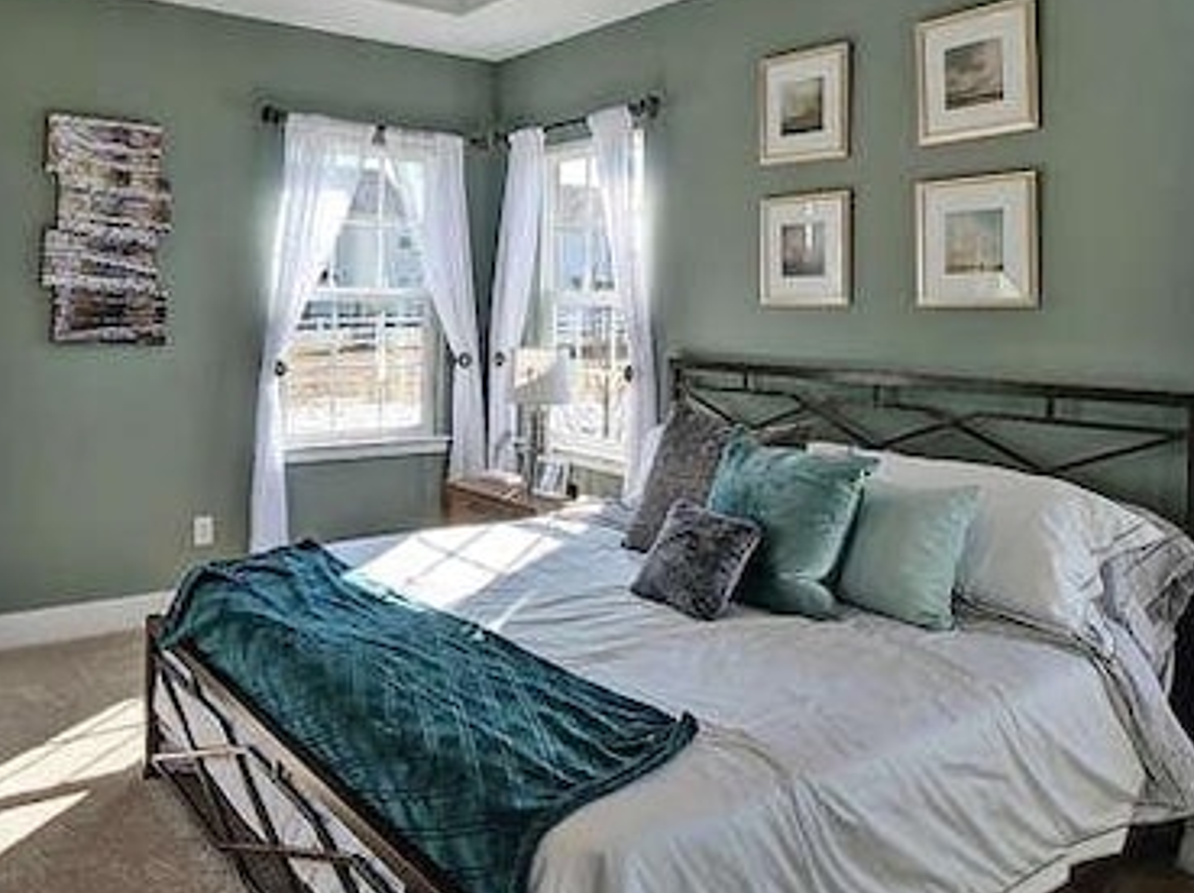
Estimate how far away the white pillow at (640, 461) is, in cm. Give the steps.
Edge pixels: (657, 422), (624, 506)
True size ≈ 36.0 cm
Size in pixels = √((657 - 624)² + (506 - 422)²) = 90 px
Focal length ≈ 1080 px
Depth = focal length · true size / size in pixels = 1080 · 36.0 / 90 = 432.0 cm
